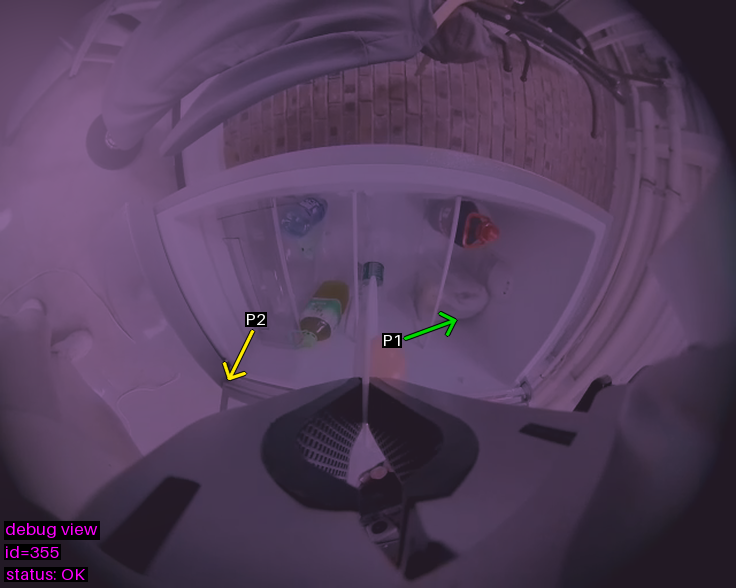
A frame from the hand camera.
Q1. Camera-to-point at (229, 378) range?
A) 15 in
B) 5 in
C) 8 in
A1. A

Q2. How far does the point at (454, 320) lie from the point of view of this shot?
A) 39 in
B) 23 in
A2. B

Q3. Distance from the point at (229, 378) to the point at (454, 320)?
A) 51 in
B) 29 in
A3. B

